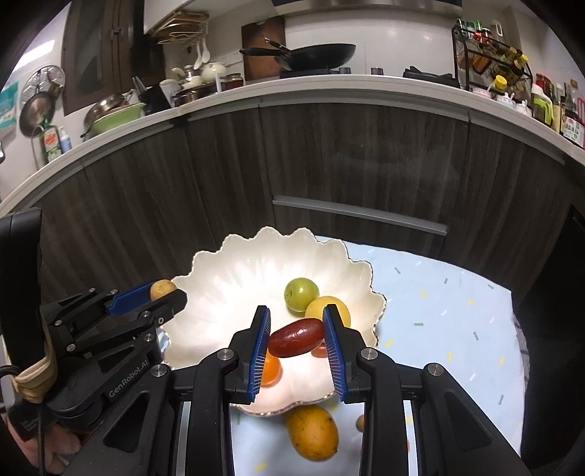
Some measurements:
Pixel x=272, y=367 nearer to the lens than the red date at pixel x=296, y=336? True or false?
false
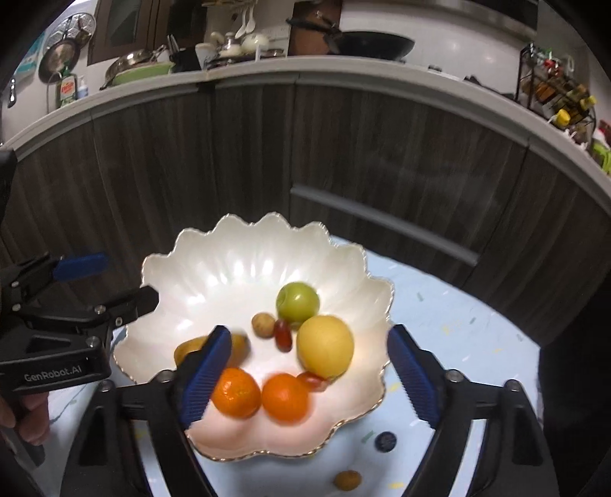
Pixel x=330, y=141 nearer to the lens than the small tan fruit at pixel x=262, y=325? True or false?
false
